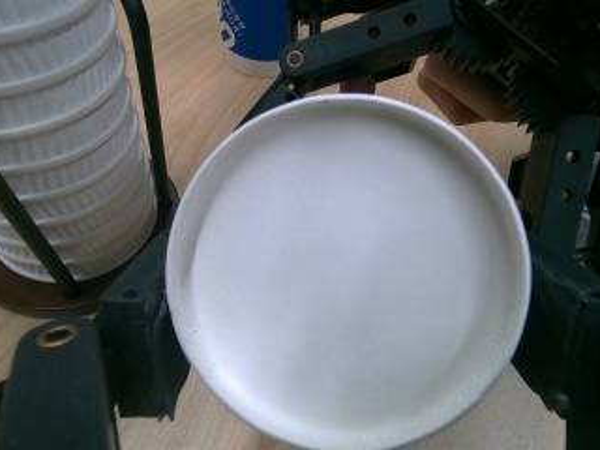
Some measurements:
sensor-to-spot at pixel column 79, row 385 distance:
5.6 centimetres
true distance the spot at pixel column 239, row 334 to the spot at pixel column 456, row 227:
4.3 centimetres
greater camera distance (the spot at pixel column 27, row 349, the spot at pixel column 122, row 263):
the spot at pixel column 122, row 263
